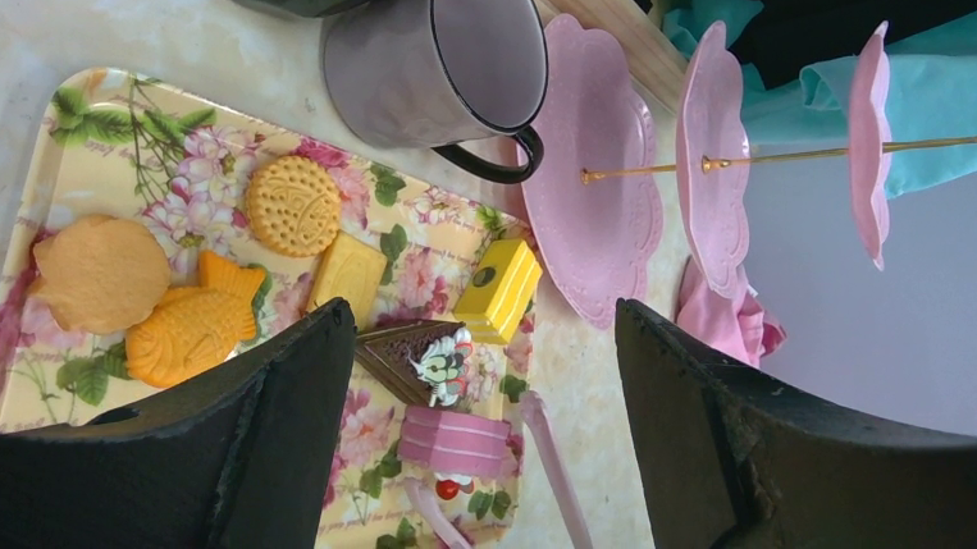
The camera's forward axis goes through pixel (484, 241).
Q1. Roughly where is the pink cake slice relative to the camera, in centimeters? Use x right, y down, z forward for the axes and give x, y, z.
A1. -1.9, 10.9, 30.3

